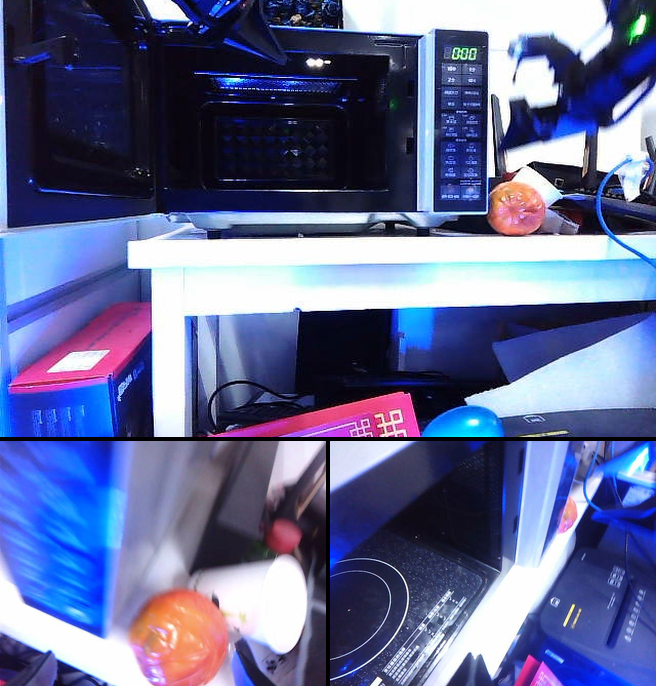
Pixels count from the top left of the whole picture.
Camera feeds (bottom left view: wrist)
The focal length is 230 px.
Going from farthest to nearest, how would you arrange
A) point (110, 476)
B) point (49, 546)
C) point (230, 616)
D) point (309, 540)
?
point (309, 540) → point (230, 616) → point (49, 546) → point (110, 476)

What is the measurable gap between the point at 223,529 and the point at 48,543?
151 mm

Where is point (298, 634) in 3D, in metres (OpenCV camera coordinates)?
(0.109, 0.059, 0.191)

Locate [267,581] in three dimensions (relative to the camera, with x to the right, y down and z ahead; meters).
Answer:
(0.076, 0.015, 0.174)

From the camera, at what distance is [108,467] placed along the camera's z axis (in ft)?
0.25

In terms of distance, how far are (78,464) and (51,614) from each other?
144mm

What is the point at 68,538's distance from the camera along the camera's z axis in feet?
0.36

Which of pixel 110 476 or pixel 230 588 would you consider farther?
pixel 230 588

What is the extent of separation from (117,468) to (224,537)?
161 mm

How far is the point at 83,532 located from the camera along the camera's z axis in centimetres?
10.4

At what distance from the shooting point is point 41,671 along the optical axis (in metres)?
0.09

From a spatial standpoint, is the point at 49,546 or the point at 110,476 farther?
the point at 49,546

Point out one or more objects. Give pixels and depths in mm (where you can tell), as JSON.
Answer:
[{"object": "orange", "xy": [178, 637], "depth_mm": 155}, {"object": "white paper cup", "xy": [264, 602]}]

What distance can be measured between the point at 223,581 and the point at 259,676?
12.2 centimetres

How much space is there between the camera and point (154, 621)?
0.16 metres

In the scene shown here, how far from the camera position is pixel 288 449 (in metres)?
0.43

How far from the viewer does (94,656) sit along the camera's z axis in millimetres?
192

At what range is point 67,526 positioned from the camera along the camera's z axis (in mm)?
104
